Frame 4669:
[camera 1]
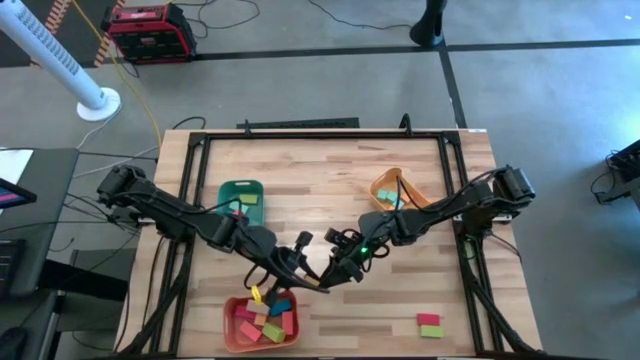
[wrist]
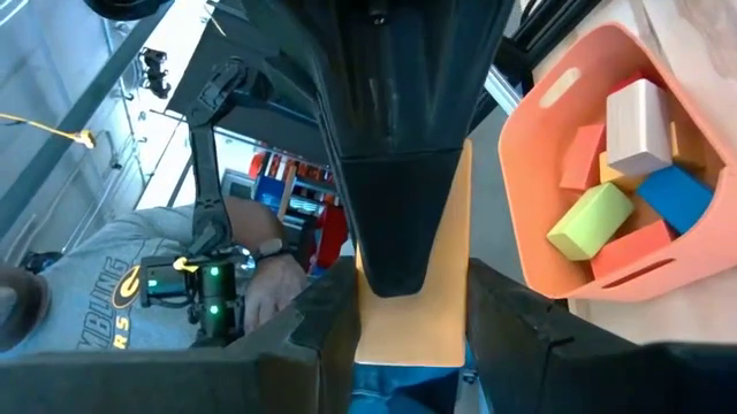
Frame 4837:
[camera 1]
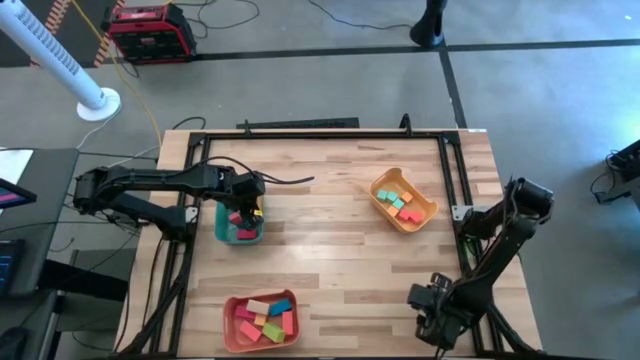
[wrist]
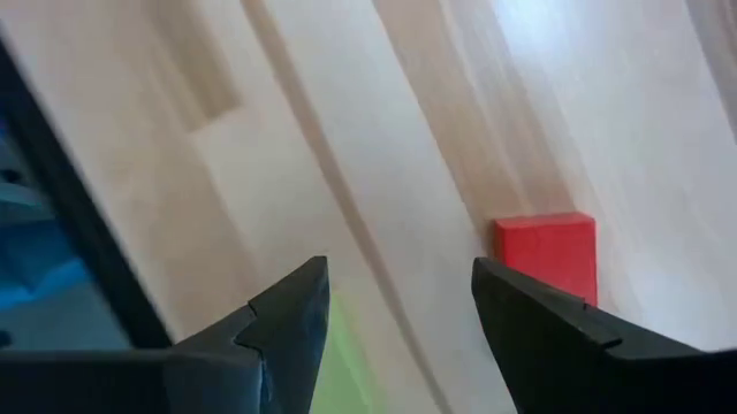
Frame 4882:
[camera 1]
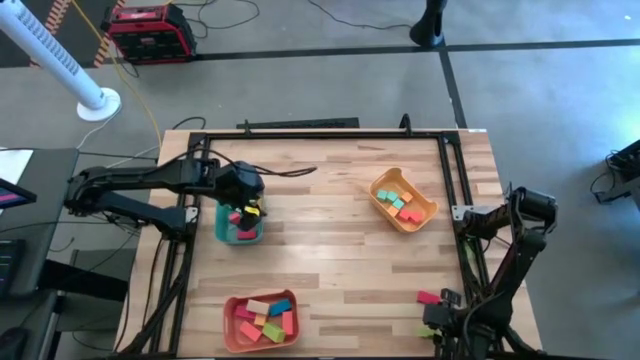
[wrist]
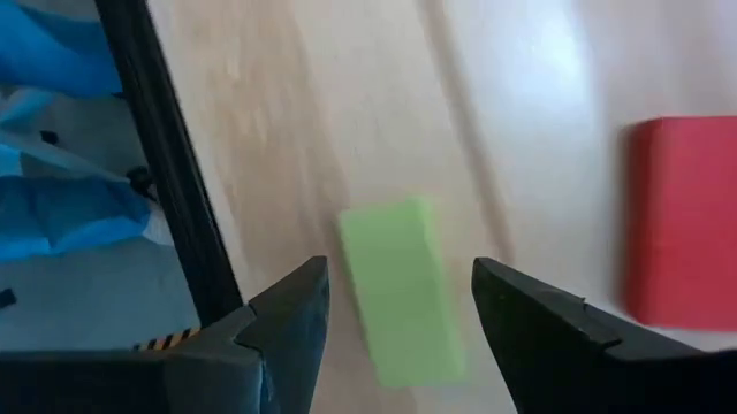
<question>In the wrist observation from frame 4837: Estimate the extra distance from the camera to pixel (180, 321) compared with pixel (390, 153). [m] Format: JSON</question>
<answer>{"value_m": 0.028}</answer>
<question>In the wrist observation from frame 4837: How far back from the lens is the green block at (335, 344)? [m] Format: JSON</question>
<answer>{"value_m": 0.149}</answer>
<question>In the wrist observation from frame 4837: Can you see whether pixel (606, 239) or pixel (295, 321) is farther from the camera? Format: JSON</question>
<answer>{"value": "pixel (606, 239)"}</answer>
